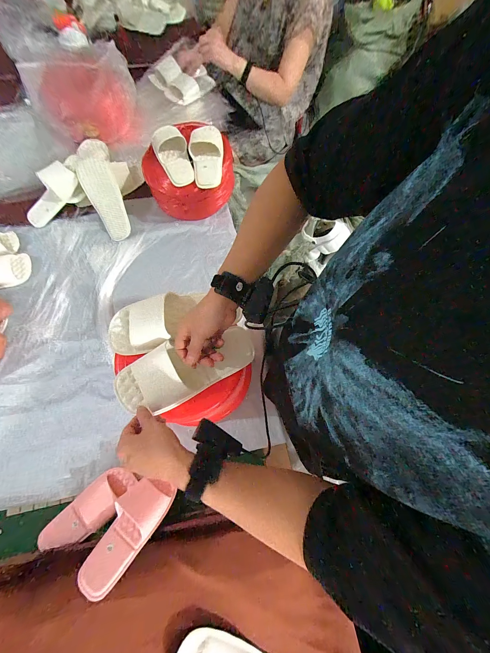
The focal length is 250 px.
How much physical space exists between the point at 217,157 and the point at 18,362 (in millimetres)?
857

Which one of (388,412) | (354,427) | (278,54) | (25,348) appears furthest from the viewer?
(278,54)

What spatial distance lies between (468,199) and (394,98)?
0.718 ft

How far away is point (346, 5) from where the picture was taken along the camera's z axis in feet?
4.971

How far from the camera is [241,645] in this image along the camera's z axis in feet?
1.512

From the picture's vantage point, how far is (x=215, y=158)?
783mm

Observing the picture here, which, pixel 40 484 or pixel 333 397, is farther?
pixel 40 484

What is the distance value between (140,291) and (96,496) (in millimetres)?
561

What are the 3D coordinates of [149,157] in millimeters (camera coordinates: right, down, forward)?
(-304, -536, 783)

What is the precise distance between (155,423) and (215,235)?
67.8 centimetres

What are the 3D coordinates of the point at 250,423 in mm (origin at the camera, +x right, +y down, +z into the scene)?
(14, 262, 666)

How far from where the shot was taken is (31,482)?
61.1cm

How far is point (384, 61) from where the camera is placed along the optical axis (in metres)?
1.558

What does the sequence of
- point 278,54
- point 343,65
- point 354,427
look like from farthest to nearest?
1. point 343,65
2. point 278,54
3. point 354,427

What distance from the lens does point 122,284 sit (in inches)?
31.65

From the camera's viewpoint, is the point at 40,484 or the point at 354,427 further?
the point at 40,484

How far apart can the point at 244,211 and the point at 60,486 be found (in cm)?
103.5

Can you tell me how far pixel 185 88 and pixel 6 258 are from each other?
0.960m

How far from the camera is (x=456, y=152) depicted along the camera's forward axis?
0.174 m

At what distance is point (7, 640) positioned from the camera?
46.5cm

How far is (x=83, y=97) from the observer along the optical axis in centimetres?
91.8

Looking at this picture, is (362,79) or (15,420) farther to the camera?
(362,79)

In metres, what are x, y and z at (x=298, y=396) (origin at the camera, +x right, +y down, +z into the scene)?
(0.069, 0.091, 0.319)
